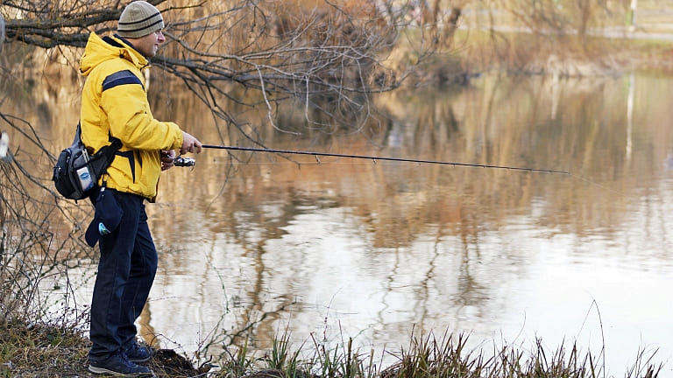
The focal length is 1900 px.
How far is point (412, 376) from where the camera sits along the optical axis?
24.7 ft

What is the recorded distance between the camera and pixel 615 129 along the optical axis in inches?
1264

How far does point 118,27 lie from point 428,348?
75.5 inches

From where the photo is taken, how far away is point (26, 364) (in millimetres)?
7336

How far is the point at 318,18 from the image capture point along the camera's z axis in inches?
533

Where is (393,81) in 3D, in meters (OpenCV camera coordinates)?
(0.41, -0.78, 13.73)

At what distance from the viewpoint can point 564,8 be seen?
55.9 metres

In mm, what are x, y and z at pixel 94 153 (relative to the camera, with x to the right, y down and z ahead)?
(-867, -127, 6789)

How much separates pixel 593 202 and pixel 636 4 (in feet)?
173

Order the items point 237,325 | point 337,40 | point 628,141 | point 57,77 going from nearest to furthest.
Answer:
1. point 237,325
2. point 337,40
3. point 57,77
4. point 628,141

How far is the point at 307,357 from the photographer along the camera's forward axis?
9344mm

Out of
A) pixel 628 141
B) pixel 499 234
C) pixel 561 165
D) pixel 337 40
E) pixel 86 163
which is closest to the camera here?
pixel 86 163

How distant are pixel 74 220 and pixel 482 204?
591 cm

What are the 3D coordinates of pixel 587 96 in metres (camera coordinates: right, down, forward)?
(6.30, -2.32, 47.59)

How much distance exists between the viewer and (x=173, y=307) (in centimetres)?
1166

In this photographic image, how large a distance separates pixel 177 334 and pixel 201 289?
1.77m

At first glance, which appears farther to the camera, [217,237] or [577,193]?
[577,193]

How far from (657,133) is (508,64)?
2705 cm

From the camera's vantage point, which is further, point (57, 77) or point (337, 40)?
point (57, 77)

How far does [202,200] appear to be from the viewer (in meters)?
18.9

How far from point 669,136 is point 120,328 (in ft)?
77.0

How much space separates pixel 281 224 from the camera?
654 inches

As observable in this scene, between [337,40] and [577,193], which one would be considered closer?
[337,40]
